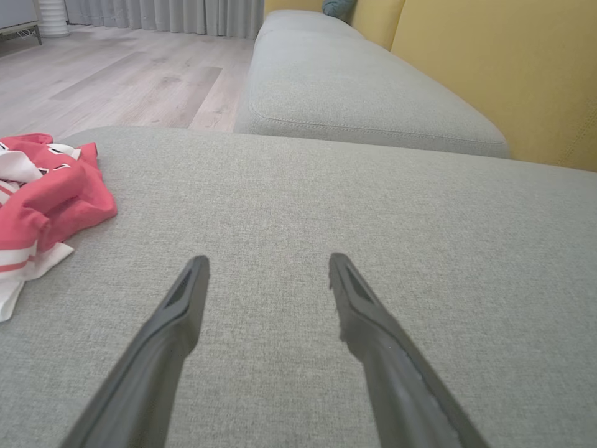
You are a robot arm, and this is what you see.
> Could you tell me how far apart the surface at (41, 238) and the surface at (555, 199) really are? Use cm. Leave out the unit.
46.6
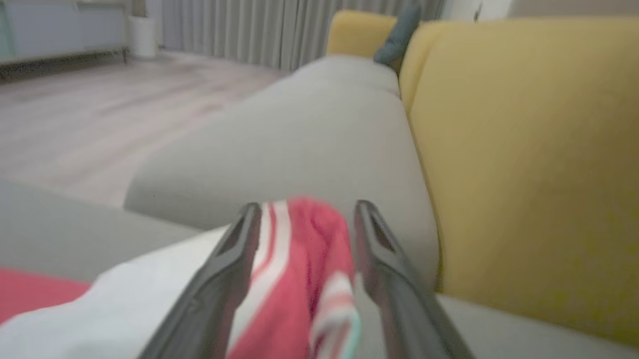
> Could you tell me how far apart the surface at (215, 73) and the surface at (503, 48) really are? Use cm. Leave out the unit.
279.0
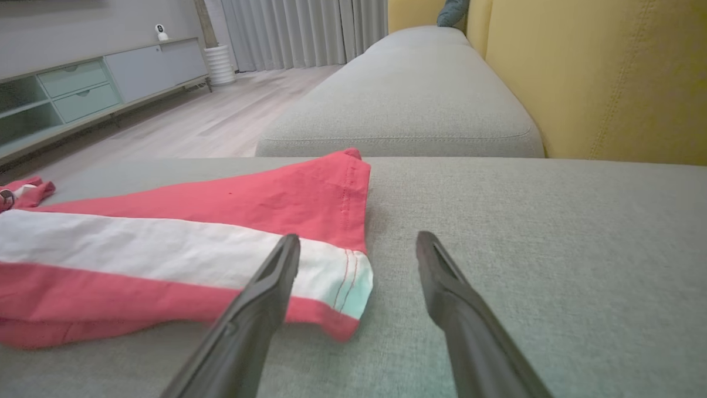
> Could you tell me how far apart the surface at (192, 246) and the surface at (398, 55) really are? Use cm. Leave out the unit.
110.1
